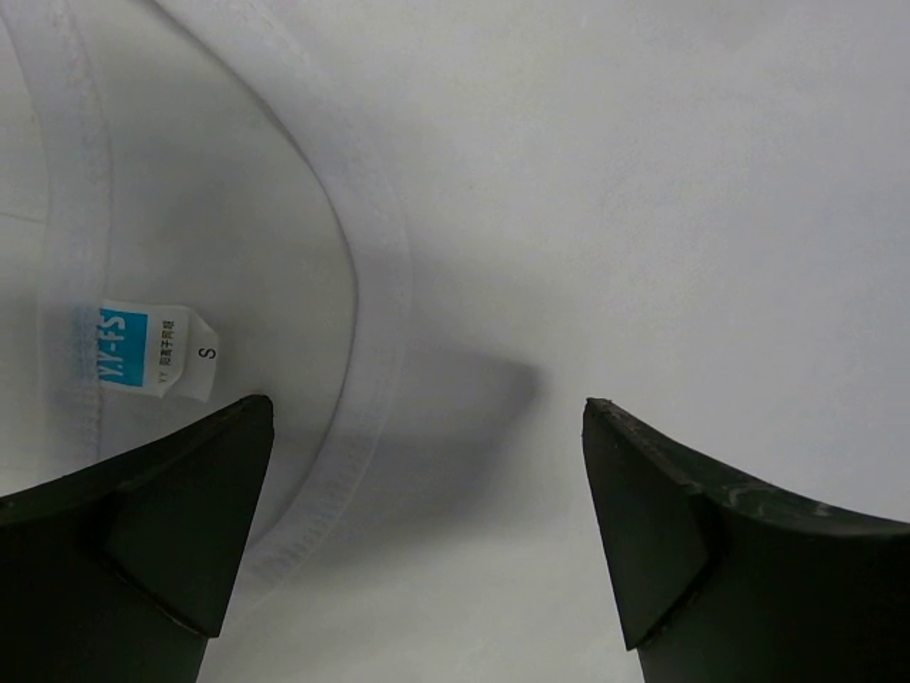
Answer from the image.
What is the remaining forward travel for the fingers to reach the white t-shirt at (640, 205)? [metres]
~0.051 m
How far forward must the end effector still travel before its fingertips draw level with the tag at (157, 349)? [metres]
~0.006 m
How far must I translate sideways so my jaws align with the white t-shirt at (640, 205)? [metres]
0.061 m to the right
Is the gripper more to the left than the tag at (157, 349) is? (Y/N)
N
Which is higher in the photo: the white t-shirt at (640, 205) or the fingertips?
the white t-shirt at (640, 205)
